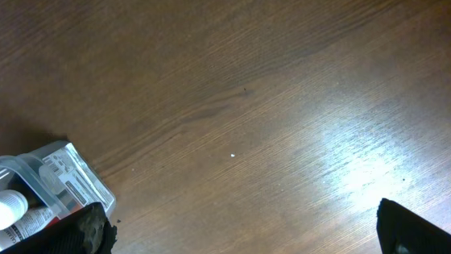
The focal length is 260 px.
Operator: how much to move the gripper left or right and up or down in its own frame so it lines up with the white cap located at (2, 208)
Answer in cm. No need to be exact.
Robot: 20 cm left, then 9 cm down
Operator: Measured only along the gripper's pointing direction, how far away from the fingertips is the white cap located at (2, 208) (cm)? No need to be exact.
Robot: about 10 cm
